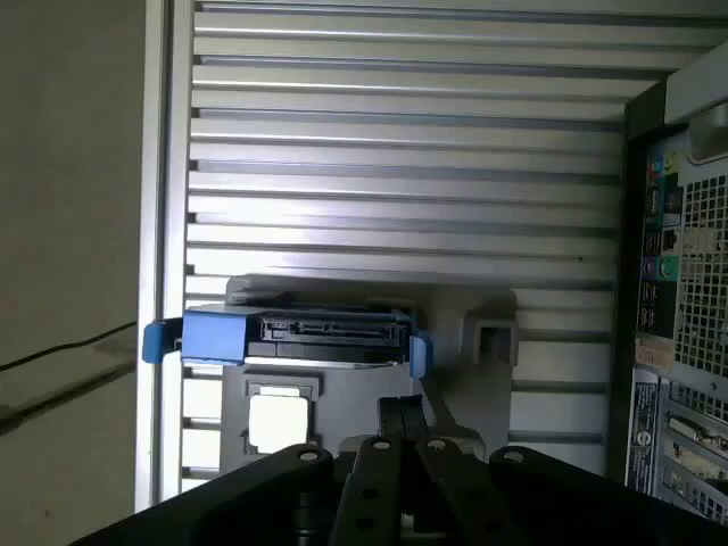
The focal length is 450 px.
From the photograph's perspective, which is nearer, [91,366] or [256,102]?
[256,102]

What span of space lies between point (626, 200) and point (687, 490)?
7.80 inches

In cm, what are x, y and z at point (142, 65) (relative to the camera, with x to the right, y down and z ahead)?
(-58.8, -55.3, 116.0)

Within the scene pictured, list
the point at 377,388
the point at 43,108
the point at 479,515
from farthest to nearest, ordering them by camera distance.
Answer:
1. the point at 43,108
2. the point at 377,388
3. the point at 479,515

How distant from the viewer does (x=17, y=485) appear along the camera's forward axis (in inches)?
46.51

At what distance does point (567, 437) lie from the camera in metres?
0.34

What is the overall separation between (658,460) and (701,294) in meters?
0.13

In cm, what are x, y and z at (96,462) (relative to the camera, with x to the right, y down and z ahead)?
(-72.4, 50.1, 118.2)

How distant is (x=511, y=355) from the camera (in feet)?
0.96

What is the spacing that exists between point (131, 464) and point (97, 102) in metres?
0.97

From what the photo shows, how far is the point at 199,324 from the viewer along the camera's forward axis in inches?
7.14

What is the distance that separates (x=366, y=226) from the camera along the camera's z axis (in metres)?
0.34

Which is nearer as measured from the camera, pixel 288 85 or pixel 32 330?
pixel 288 85

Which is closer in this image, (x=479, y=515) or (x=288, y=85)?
(x=479, y=515)

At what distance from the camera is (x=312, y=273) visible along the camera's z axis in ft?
1.11

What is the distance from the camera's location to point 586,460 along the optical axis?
337 mm

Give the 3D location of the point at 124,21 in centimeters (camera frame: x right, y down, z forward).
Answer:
(-63.6, -67.0, 116.0)

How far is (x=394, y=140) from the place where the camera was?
1.099ft

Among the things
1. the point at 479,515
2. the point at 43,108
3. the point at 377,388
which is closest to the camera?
the point at 479,515

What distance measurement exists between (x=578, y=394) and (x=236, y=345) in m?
0.27

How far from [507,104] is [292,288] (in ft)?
0.70

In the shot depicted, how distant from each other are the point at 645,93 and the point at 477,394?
23.6 centimetres

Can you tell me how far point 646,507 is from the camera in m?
0.08
